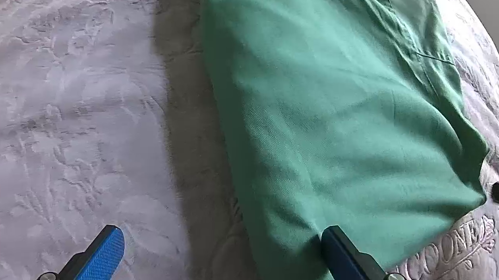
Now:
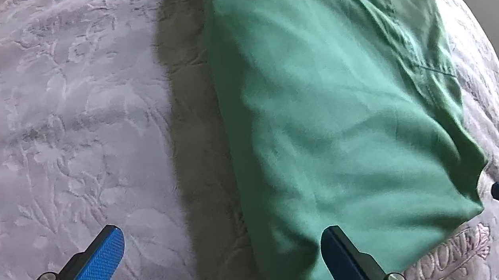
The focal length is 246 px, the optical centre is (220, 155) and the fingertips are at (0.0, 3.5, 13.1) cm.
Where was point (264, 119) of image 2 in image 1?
[258, 99]
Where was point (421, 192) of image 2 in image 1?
[422, 178]
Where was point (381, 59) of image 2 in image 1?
[377, 45]
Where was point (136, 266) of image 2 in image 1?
[128, 254]
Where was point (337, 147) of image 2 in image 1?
[332, 128]
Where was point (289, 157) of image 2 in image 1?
[283, 136]
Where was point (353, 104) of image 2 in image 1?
[349, 86]
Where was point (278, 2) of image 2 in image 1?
out of view
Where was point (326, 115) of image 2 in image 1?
[320, 96]
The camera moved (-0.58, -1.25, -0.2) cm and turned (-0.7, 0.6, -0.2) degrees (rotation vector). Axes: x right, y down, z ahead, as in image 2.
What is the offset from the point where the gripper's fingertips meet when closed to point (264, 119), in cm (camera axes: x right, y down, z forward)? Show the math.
Match in image 1: (258, 99)
Lens distortion: small
Corrected for the turn = (258, 99) rotated by (0.7, -0.6, 0.2) degrees = (256, 96)
Parallax in y = 96 - 119 = -23 px
Pixels from centre = 96 - 155 = -59 px
Depth = (focal length * move down - pixels from centre * move ahead) / parallax = (246 * (-1.25) - (-59) * (-0.2)) / (-23) = (-307.5 - 11.8) / (-23) = -319.3 / (-23) = 13.9 cm
Right of the camera = (x - centre x) * depth / focal length = (264 - 220) * 13.9 / 246 = 2.5 cm
Down from the camera = (y - centre y) * depth / focal length = (119 - 155) * 13.9 / 246 = -2.0 cm
Offset = (right, down, depth) - fingertips = (2.5, -2.0, 13.9) - (0.0, 3.5, 13.1) = (2.5, -5.5, 0.8) cm
Is that point where the fingertips would close? no
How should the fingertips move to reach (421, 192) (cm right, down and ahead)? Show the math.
Match in image 1: (422, 178)
Lens distortion: too large to triangulate
Estimated depth ~ 14.7 cm
Right of the camera ~ 16.2 cm
Down from the camera ~ 3.0 cm
Offset = (right, down, depth) - fingertips = (16.2, 3.0, 14.7) - (0.0, 3.5, 13.1) = (16.2, -0.5, 1.6) cm
Is that point where the fingertips would close? no
